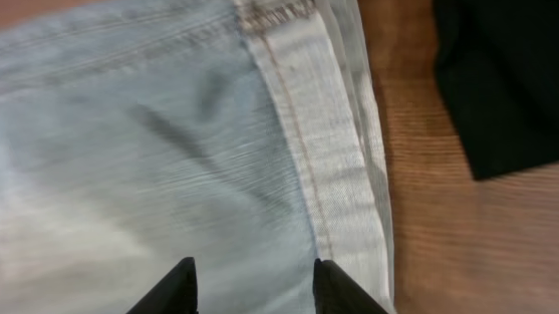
How far is the spot at pixel column 410, row 306 from me, looking through this camera? 175 mm or so.
Report the depth value at the spot at pixel column 318, row 223. 184 mm from the camera.
Which one is less deep in the scene, the spot at pixel column 417, row 252 or the spot at pixel column 71, row 258? The spot at pixel column 417, row 252 is nearer the lens.
how far away is the spot at pixel column 294, row 144 from the camera in this shot Somewhere near 182 mm.
